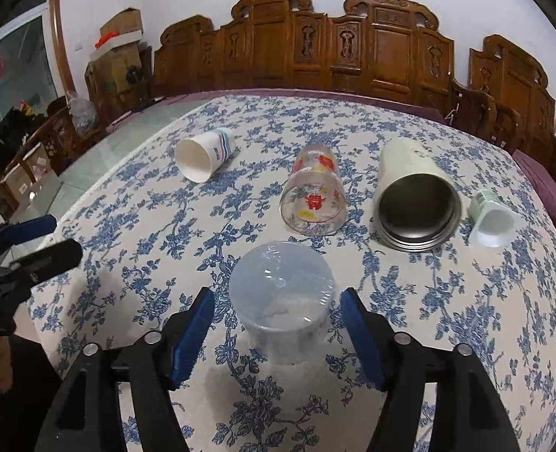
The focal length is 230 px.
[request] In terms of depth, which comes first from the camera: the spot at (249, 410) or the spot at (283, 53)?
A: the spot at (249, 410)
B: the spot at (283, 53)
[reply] A: the spot at (249, 410)
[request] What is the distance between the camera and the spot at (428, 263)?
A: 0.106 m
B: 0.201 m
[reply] B: 0.201 m
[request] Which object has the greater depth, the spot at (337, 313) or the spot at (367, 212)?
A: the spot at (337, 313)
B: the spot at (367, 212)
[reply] B: the spot at (367, 212)
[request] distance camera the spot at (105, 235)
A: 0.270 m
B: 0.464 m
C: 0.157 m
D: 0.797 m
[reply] A: 0.270 m
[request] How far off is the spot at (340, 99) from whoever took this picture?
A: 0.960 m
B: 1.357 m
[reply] A: 0.960 m
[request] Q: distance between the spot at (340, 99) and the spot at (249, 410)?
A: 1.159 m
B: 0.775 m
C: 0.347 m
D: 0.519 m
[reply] A: 1.159 m
